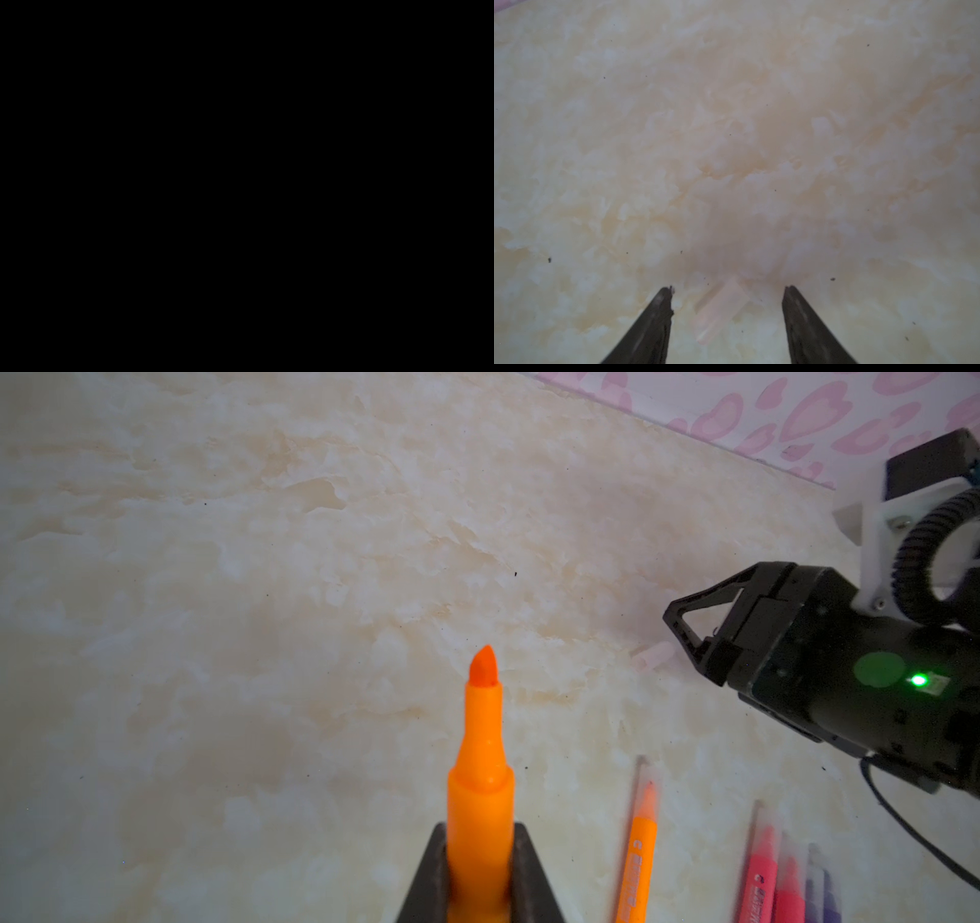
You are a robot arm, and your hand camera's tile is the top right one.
point (678, 46) to the worktop located at (594, 158) straight line (centimeters)	11
distance between point (707, 60) and point (693, 317) (centimeters)	18
deeper of point (693, 317) and point (678, 46)	point (678, 46)
